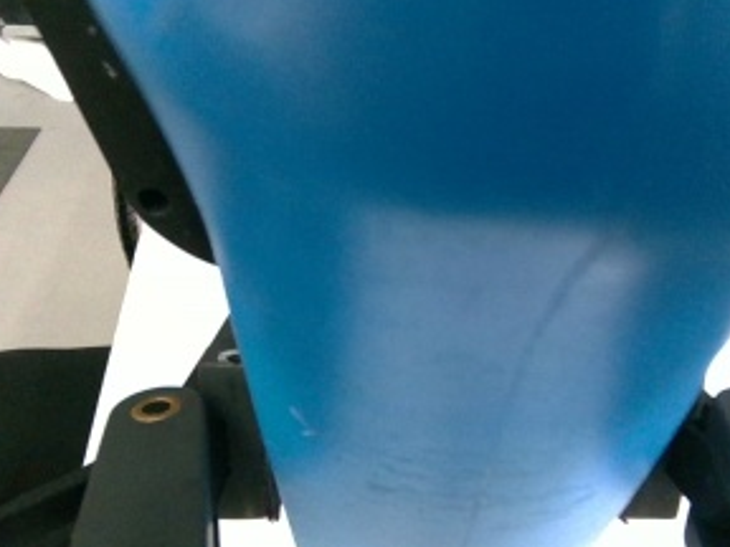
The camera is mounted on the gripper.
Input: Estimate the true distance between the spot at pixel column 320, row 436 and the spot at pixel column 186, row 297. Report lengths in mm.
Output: 242 millimetres
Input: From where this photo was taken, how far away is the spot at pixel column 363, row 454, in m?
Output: 0.065 metres
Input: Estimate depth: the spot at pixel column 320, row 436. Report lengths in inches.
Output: 2.6 inches
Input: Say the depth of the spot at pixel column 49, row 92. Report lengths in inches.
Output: 68.7 inches
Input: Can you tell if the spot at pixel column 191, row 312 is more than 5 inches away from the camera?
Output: Yes
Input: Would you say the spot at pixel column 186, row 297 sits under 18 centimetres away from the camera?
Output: No
